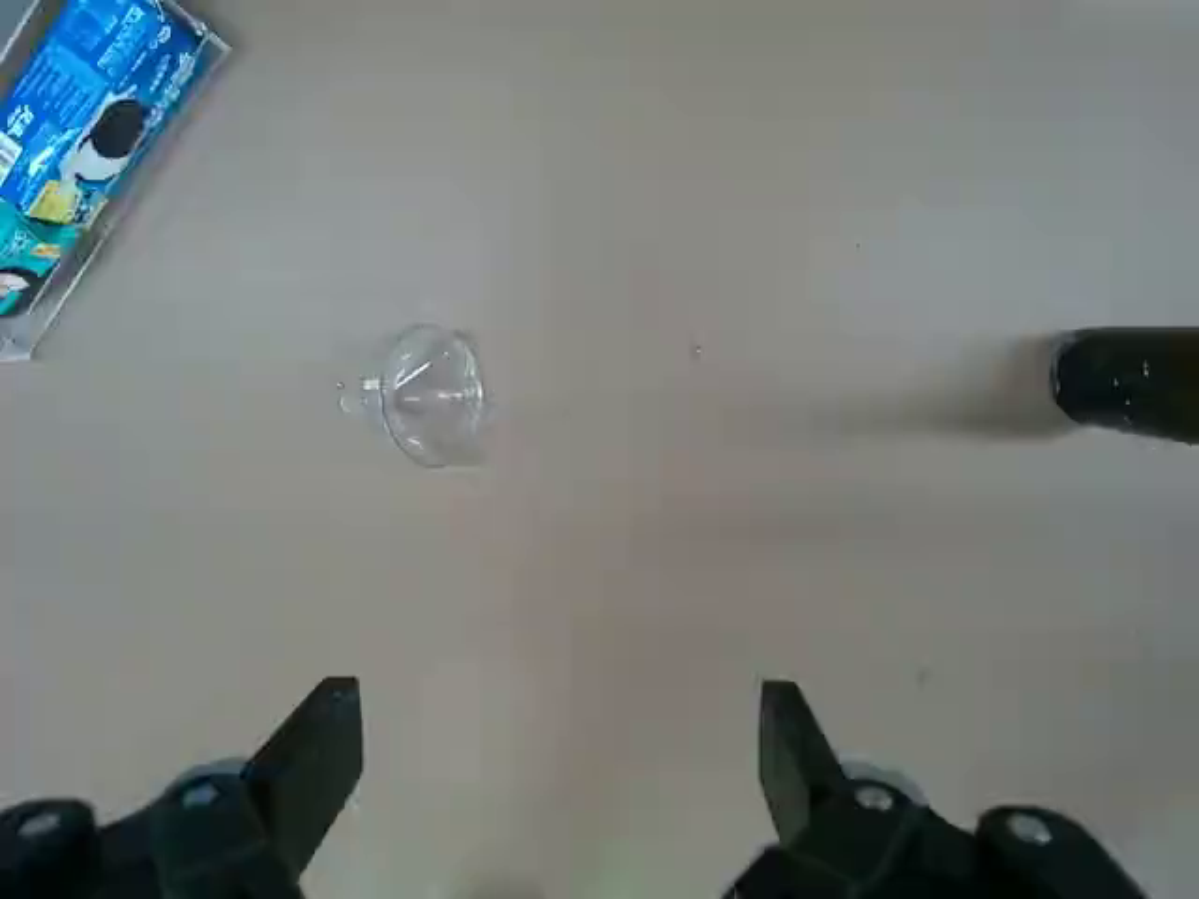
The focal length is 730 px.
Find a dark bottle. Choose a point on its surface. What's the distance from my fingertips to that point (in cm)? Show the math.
Where the fingertips would meet: at (564, 695), depth ≈ 15.6 cm
Dark bottle: at (1121, 379), depth ≈ 55.0 cm
Ahead = object depth - fingertip depth = 55.0 - 15.6 = 39.4 cm
Right of the fingertips ≈ 40.4 cm
Down from the fingertips ≈ -11.2 cm
Distance = sqrt(ahead^2 + right^2 + down^2) = sqrt(39.4^2 + 40.4^2 + (-11.2)^2) = 57.5 cm
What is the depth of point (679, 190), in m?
0.60
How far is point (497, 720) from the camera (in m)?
0.68
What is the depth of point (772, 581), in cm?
66.0
